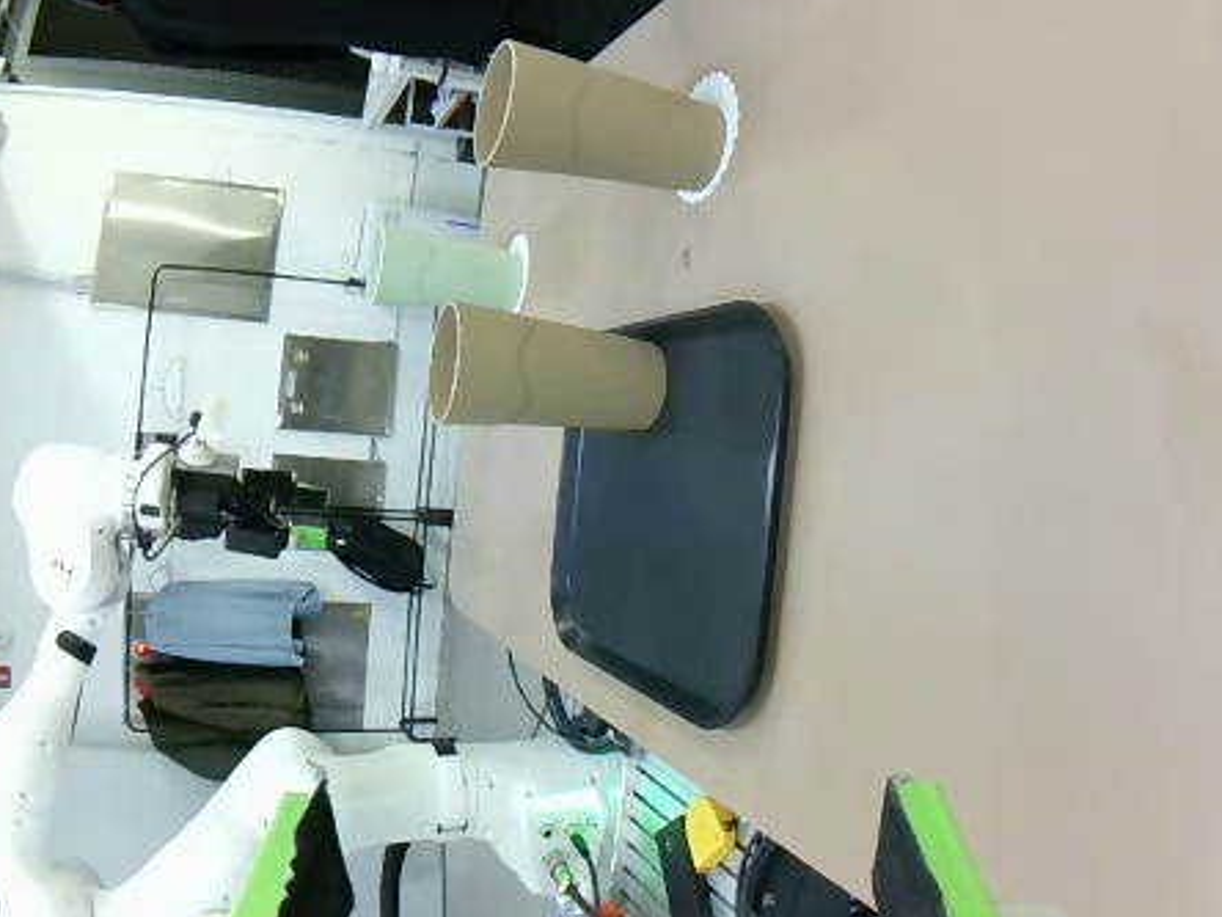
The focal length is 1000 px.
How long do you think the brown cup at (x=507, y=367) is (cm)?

About 16.9 centimeters

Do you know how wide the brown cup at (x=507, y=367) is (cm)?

About 7.0 centimeters

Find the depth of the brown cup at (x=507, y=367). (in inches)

About 25.6 inches

